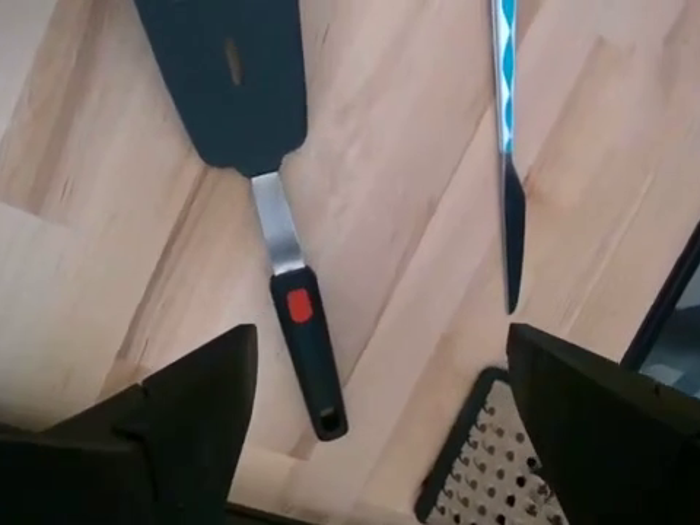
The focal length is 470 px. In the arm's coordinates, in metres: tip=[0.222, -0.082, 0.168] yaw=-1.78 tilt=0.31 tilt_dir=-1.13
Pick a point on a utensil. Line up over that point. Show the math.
Utensil: pixel (226, 43)
Going straight down, the gripper lands at: (290, 256)
Error right in the image ~ -0.030 m
Error up in the image ~ 0.109 m
Image right, in the arm's axes = (cos(yaw), sin(yaw)) = (cos(-1.78), sin(-1.78)) = (-0.208, -0.978)
Image up, in the arm's axes = (-sin(yaw), cos(yaw)) = (0.978, -0.208)
Move = error right * image right + error up * image up = -0.030 * (-0.208, -0.978) + 0.109 * (0.978, -0.208) = (0.113, 0.007) m
Target = tip + move = (0.222, -0.082) + (0.113, 0.007) = (0.335, -0.075) m
Distance to move = sqrt(0.113**2 + 0.007**2) = 0.113 m
Lined up before moving (within 0.02 m)? 0.113 >= 0.02, so no
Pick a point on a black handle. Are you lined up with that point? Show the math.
Black handle: pixel (295, 285)
Going straight down, the gripper lands at: (290, 256)
Error right in the image ~ 0.001 m
Error up in the image ~ -0.014 m
Image right, in the arm's axes = (cos(yaw), sin(yaw)) = (cos(-1.78), sin(-1.78)) = (-0.208, -0.978)
Image up, in the arm's axes = (-sin(yaw), cos(yaw)) = (0.978, -0.208)
Move = error right * image right + error up * image up = 0.001 * (-0.208, -0.978) + (-0.014) * (0.978, -0.208) = (-0.014, 0.002) m
Target = tip + move = (0.222, -0.082) + (-0.014, 0.002) = (0.208, -0.080) m
Distance to move = sqrt((-0.014)**2 + 0.002**2) = 0.014 m
Lined up (within 0.02 m)? 0.014 < 0.02, so yes
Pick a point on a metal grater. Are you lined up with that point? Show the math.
Metal grater: pixel (486, 487)
Going straight down, the gripper lands at: (290, 256)
Error right in the image ~ 0.119 m
Error up in the image ~ -0.151 m
Image right, in the arm's axes = (cos(yaw), sin(yaw)) = (cos(-1.78), sin(-1.78)) = (-0.208, -0.978)
Image up, in the arm's axes = (-sin(yaw), cos(yaw)) = (0.978, -0.208)
Move = error right * image right + error up * image up = 0.119 * (-0.208, -0.978) + (-0.151) * (0.978, -0.208) = (-0.172, -0.085) m
Target = tip + move = (0.222, -0.082) + (-0.172, -0.085) = (0.050, -0.167) m
Distance to move = sqrt((-0.172)**2 + (-0.085)**2) = 0.192 m
Lined up (within 0.02 m)? 0.192 >= 0.02, so no
